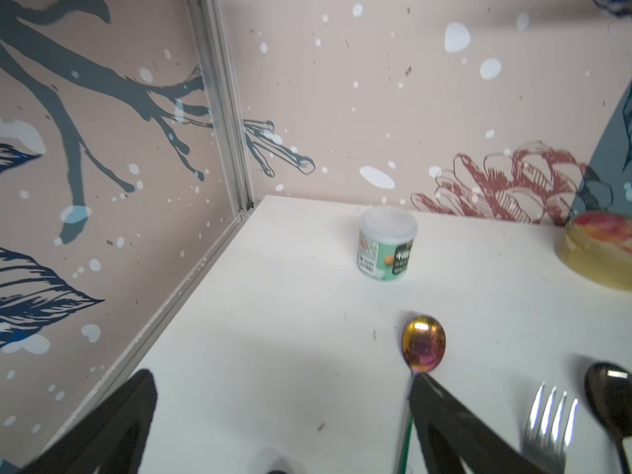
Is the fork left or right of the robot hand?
Right.

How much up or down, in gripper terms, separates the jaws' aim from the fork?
146 millimeters down.

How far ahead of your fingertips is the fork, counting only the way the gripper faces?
51 millimeters.

